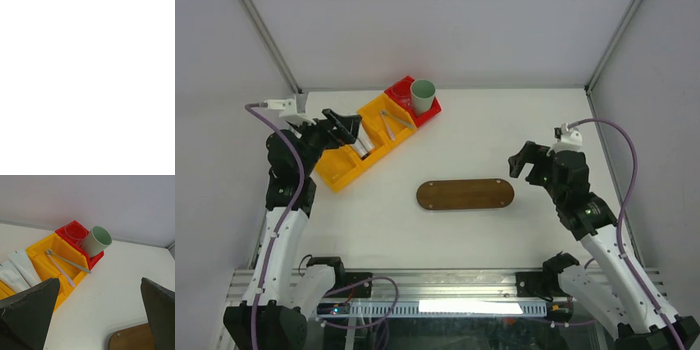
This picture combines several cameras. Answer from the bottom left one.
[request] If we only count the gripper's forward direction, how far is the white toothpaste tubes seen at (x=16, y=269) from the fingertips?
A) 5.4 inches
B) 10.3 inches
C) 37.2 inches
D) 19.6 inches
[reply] A
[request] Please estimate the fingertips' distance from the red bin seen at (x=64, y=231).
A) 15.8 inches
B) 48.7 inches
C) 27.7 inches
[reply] A
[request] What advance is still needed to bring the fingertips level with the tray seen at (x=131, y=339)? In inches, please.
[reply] 0.8 inches.
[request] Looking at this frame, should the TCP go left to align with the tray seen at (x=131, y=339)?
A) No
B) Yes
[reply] A
